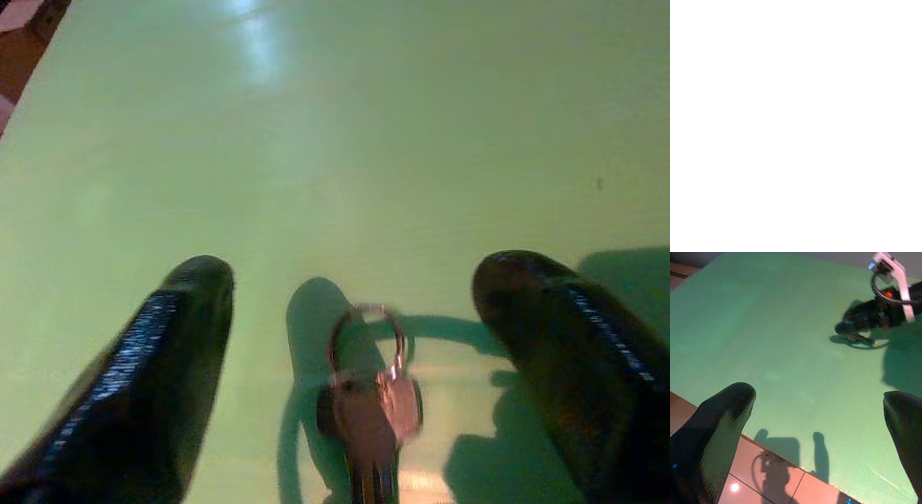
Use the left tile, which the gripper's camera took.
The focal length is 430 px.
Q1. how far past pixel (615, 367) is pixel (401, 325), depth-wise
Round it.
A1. about 0.05 m

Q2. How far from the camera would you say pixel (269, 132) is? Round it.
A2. about 0.16 m

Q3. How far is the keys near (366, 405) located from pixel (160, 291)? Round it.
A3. about 0.06 m

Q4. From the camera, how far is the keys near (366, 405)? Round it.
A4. about 0.10 m

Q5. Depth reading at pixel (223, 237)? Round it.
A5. about 0.15 m

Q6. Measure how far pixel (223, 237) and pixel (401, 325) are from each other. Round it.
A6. about 0.07 m

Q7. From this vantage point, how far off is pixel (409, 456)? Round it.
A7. about 0.10 m

